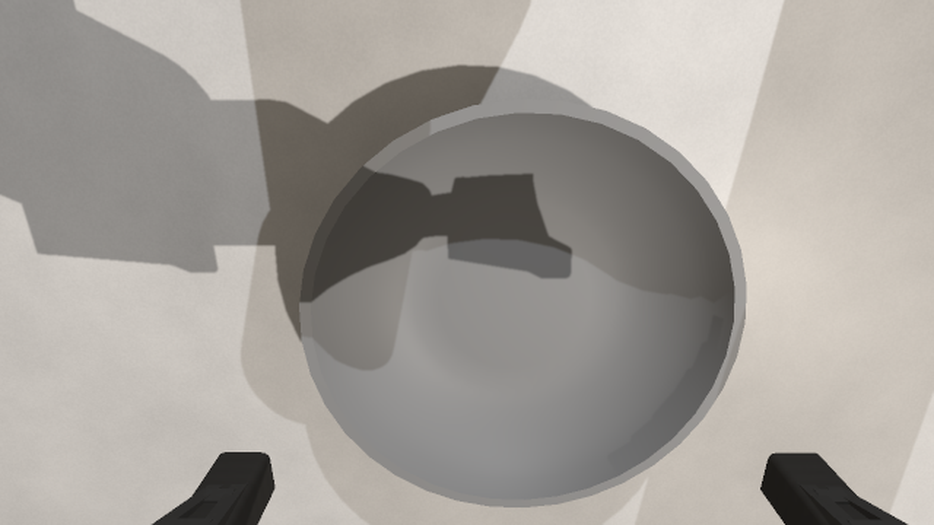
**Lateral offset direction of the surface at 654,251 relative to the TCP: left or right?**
Right.

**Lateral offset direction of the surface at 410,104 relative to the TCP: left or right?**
Left.

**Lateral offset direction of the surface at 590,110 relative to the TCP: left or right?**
Right.

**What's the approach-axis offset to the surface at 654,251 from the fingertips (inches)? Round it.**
2 inches.

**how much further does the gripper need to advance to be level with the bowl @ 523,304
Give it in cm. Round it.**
6 centimetres.

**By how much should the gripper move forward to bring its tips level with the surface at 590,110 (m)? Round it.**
0.04 metres.

